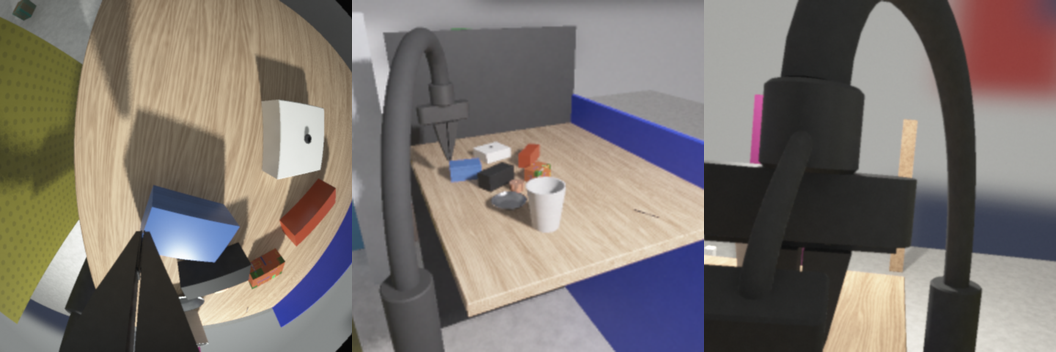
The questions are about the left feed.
Q1. Is the box at (214, 273) in front of the nut at (307, 138), as seen from the camera? True or false?
A1. False.

Q2. Is the block at (187, 225) in front of pixel (174, 266), as seen from the camera? True or false?
A2. True.

Q3. Is pixel (238, 303) in front of pixel (135, 130), as seen from the camera? True or false?
A3. False.

Q4. Is pixel (162, 108) in front of pixel (259, 200), as seen from the camera? True or false?
A4. True.

